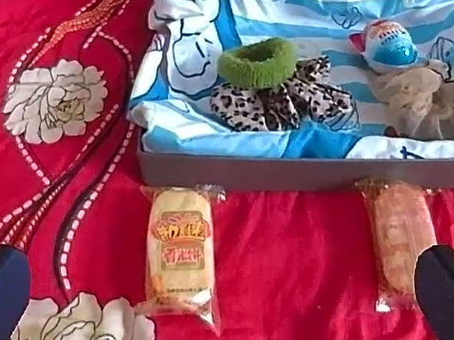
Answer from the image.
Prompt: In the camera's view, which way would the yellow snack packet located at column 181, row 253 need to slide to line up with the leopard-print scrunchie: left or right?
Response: right

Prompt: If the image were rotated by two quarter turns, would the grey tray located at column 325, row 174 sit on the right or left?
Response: left

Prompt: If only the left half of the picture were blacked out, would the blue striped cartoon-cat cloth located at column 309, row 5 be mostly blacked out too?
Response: no

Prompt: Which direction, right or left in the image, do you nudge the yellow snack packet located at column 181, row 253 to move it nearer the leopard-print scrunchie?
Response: right

